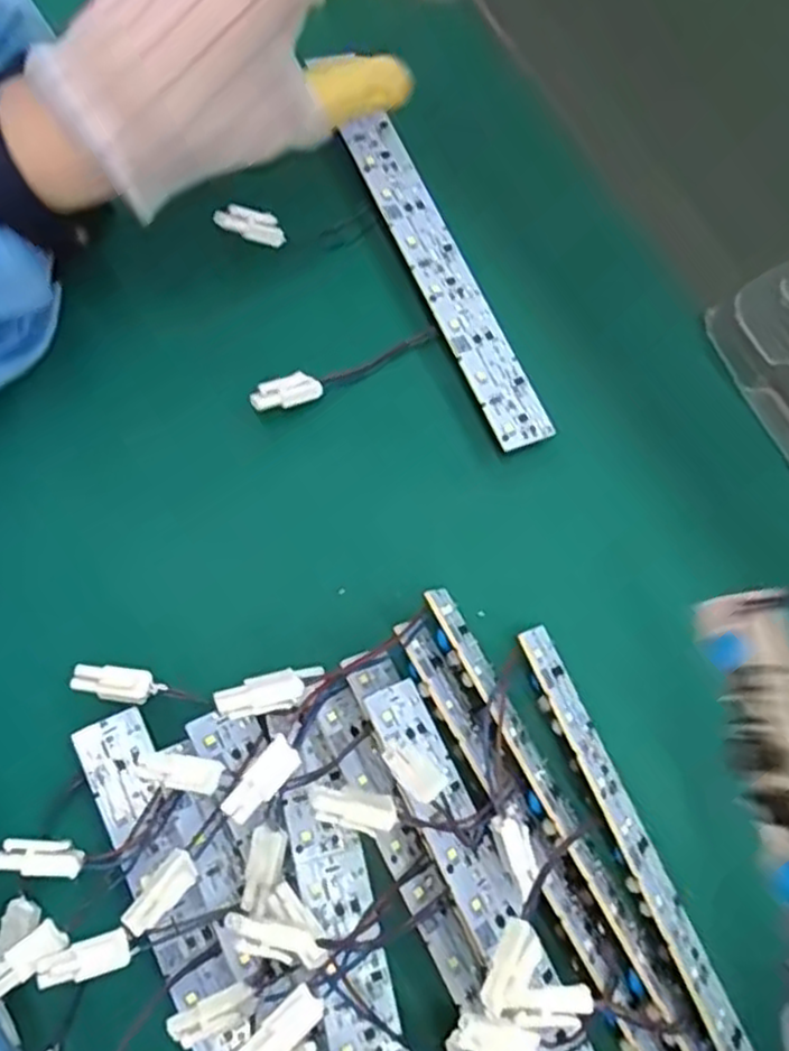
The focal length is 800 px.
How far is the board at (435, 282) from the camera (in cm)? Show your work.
Edges: (362, 121), (530, 445)
Actual size ≈ 14.6 cm
Size in the image = √((530 − 362)² + (445 − 121)²) = 365 px
Distance = focal length × actual size / size in the image = 800 × 14.6 / 365 = 32.0 cm
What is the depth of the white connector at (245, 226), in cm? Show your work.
Edges: (212, 215), (285, 234)
Actual size ≈ 2.8 cm
Size in the image = √((285 − 212)² + (234 − 215)²) = 75 px
Distance = focal length × actual size / size in the image = 800 × 2.8 / 75 = 29.9 cm
